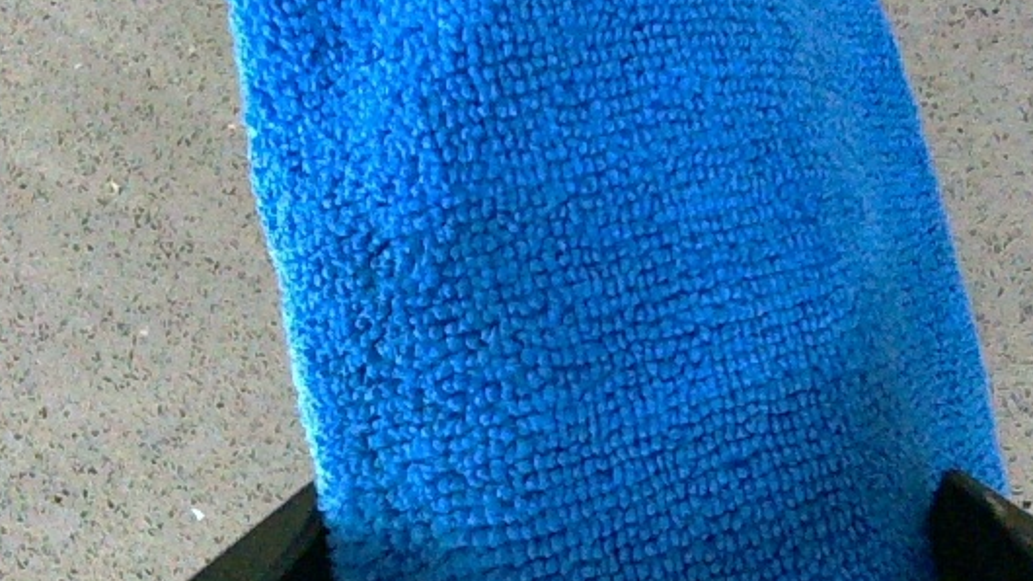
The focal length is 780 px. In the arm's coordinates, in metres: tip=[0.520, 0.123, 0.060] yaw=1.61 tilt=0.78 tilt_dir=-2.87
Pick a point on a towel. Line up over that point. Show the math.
Towel: at (603, 287)
Going straight down, the gripper lands at: (630, 499)
Offset right in the picture ≈ 0.000 m
Offset up in the picture ≈ 0.021 m
Picture right, in the arm's axes = (cos(yaw), sin(yaw)) = (cos(1.61), sin(1.61)) = (-0.039, 0.999)
Picture up, in the arm's axes = (-sin(yaw), cos(yaw)) = (-0.999, -0.039)
Move = offset right · picture right + offset up · picture up = 0.000 · (-0.039, 0.999) + 0.021 · (-0.999, -0.039) = (-0.021, -0.001) m
Target = tip + move = (0.520, 0.123) + (-0.021, -0.001) = (0.499, 0.122) m
Distance to move = √((-0.021)² + (-0.001)²) = 0.021 m
Lined up to begin with (within 0.02 m)? 0.021 ≥ 0.02, so no
